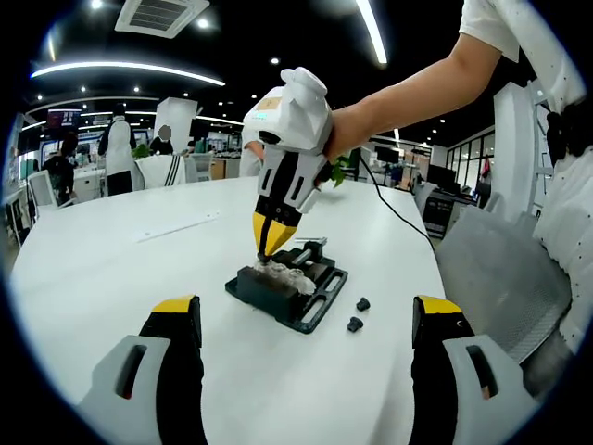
Question: How far do you reckon the surface at [311, 161] is from the white power strip at [181, 225]? Tell me briefly.
Answer: Estimated: 41.4 cm.

Question: I'd like to know which is nearer the camera: the dark bench vise at [289, 290] or the white power strip at [181, 225]. Tell me briefly.
Answer: The dark bench vise, I think.

Question: What depth does the camera see the surface at [358, 346] at? Tell me briefly.
Answer: Depth: 18.2 cm.

Question: What's the range from the camera to the surface at [311, 161]? Tell me briefly.
Answer: I'd estimate 20.1 cm.

Question: The surface at [436, 233] is how far from the camera? Tell me briefly.
Answer: 233.6 cm, roughly.

